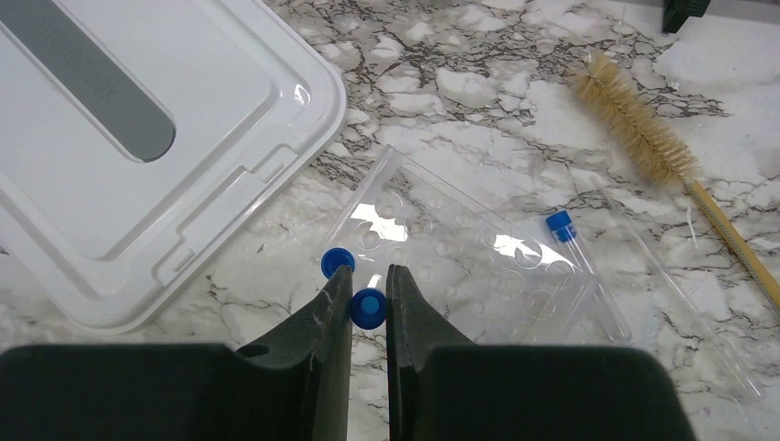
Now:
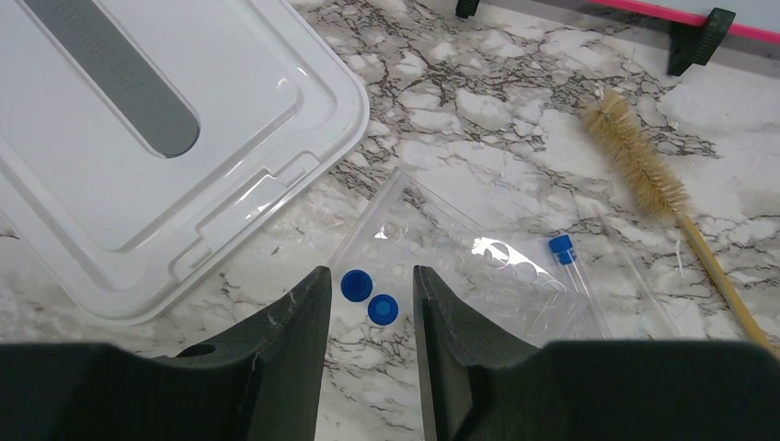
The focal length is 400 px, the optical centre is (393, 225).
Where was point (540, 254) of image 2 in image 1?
[537, 234]
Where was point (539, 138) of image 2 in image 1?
[527, 112]
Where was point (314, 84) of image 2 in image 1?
[287, 75]
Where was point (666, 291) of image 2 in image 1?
[679, 264]
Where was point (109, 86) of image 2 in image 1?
[86, 96]
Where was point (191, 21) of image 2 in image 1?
[162, 25]
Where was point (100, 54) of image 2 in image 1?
[75, 66]
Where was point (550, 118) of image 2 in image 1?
[538, 90]
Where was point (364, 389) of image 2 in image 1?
[359, 386]
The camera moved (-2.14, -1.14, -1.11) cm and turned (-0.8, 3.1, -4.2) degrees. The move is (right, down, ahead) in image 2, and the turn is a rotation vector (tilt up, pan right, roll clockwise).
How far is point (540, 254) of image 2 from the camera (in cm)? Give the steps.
Same point in image 1: (537, 234)
Lens distortion: small
Corrected for the turn = (537, 234) rotated by (0.8, -3.1, 4.2) degrees = (512, 238)
Parallax in x = 512 − 540 = -28 px
Pixels from centre = 512 − 393 = 119 px
Depth = (focal length × move right − pixels from centre × move ahead) / parallax = (400 × (-2.14) − 119 × (-1.11)) / (-28) = (-856 − (-132.09)) / (-28) = -723.91 / (-28) = 25.9 cm
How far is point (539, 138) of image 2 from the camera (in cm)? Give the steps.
Same point in image 1: (527, 112)
Lens distortion: small
Corrected for the turn = (527, 112) rotated by (0.8, -3.1, 4.2) degrees = (512, 117)
Parallax in x = 512 − 539 = -27 px
Pixels from centre = 512 − 393 = 119 px
Depth = (focal length × move right − pixels from centre × move ahead) / parallax = (400 × (-2.14) − 119 × (-1.11)) / (-27) = (-856 − (-132.09)) / (-27) = -723.91 / (-27) = 26.8 cm
